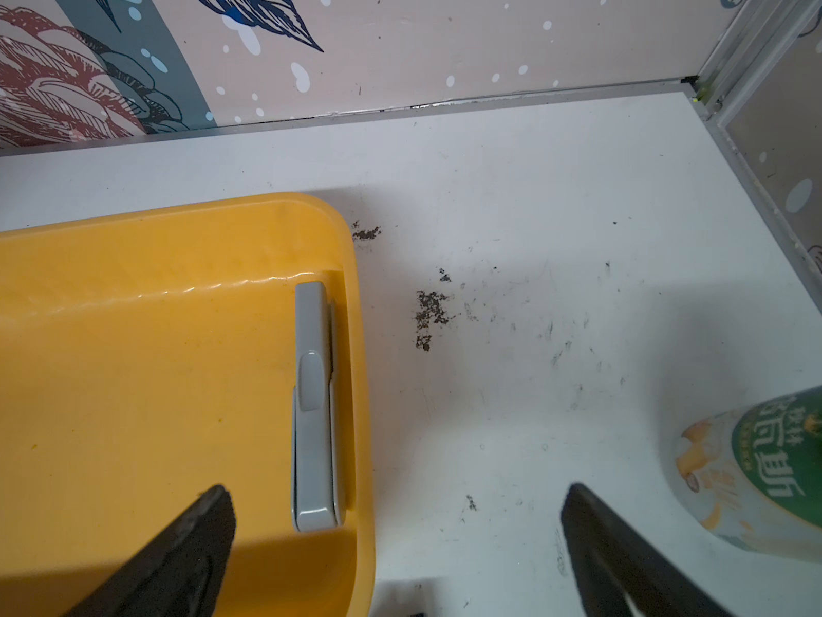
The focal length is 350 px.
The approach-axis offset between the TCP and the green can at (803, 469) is 1.2 inches.
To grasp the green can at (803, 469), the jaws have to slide right.
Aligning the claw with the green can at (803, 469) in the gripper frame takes 6.2 inches right and 1.0 inches down.
